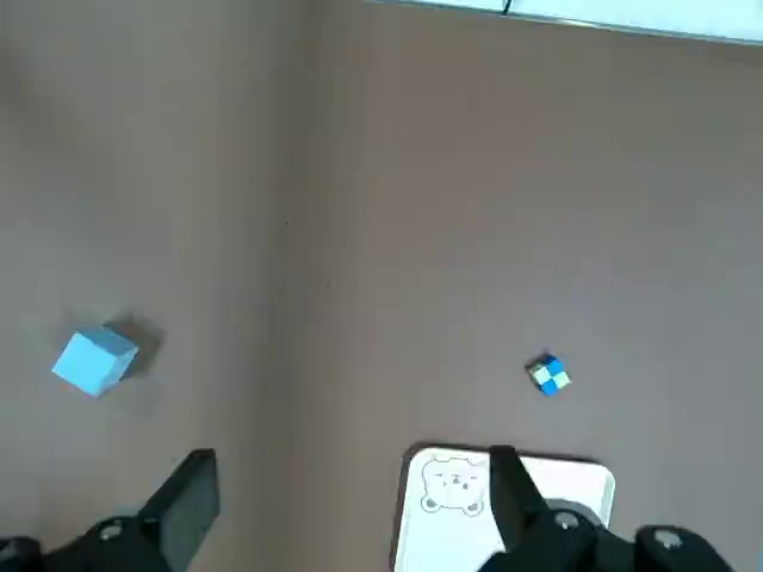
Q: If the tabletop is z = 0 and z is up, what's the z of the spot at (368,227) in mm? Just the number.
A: 0
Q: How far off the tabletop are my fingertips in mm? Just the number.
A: 487
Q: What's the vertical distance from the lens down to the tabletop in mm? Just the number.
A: 638
